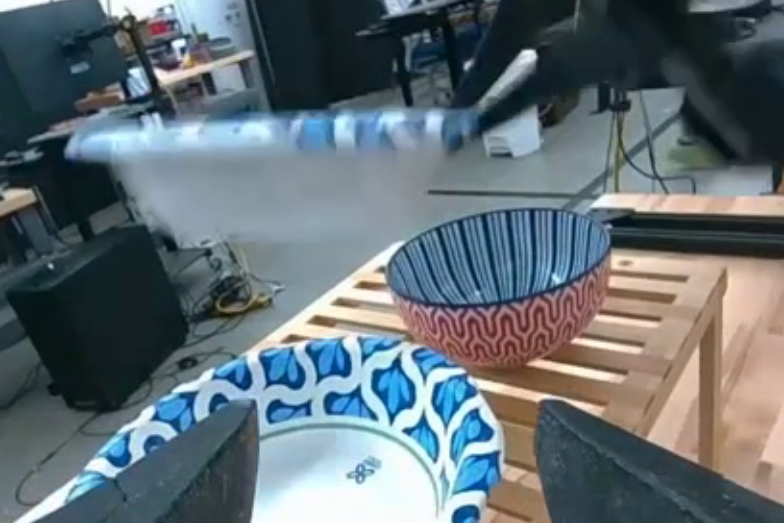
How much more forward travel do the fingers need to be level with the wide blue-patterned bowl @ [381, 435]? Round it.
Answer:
17cm
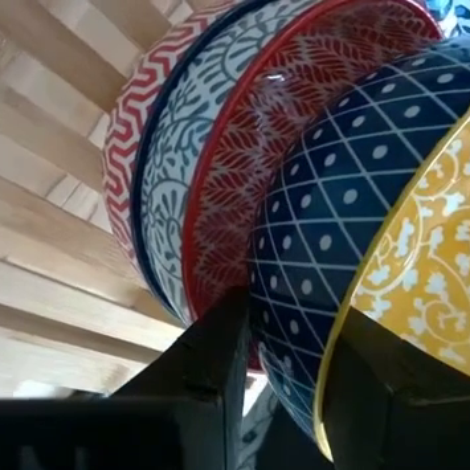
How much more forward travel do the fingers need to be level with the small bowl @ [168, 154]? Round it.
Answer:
1cm
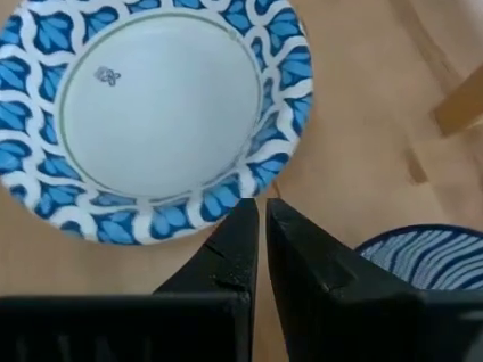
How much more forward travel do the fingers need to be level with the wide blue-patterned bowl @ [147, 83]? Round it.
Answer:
15cm
